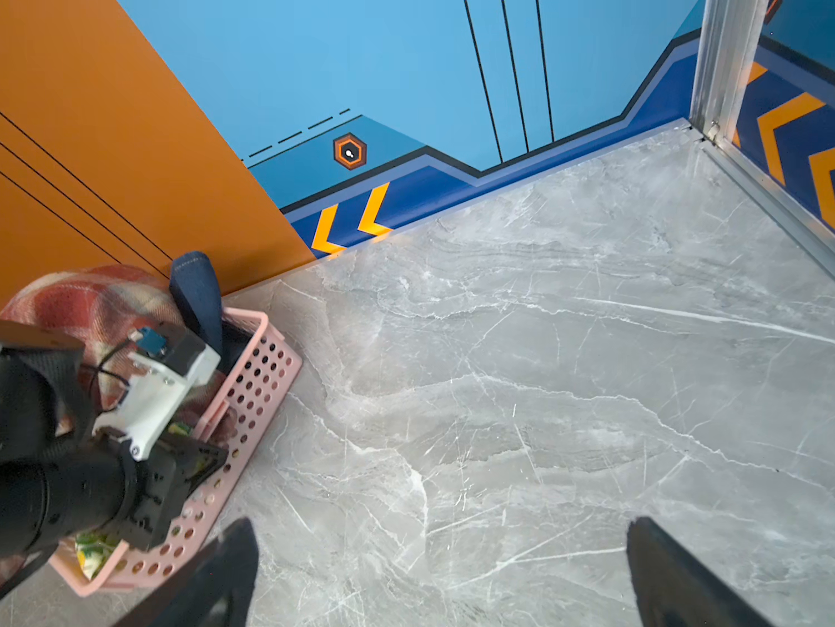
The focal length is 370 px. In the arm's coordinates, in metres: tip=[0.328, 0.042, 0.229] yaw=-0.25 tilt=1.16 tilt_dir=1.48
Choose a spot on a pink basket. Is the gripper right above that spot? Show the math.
Pink basket: pixel (255, 376)
Going straight down, the gripper lands at: (547, 599)
Error right in the image ~ -0.274 m
Error up in the image ~ 0.194 m
Image right, in the arm's axes = (cos(yaw), sin(yaw)) = (cos(-0.25), sin(-0.25)) = (0.969, -0.247)
Image up, in the arm's axes = (-sin(yaw), cos(yaw)) = (0.247, 0.969)
Move = error right * image right + error up * image up = -0.274 * (0.969, -0.247) + 0.194 * (0.247, 0.969) = (-0.218, 0.256) m
New position = tip + move = (0.328, 0.042) + (-0.218, 0.256) = (0.110, 0.298) m
Distance to move = sqrt((-0.218)**2 + 0.256**2) = 0.336 m
Lined up (within 0.02 m)? 0.336 >= 0.02, so no
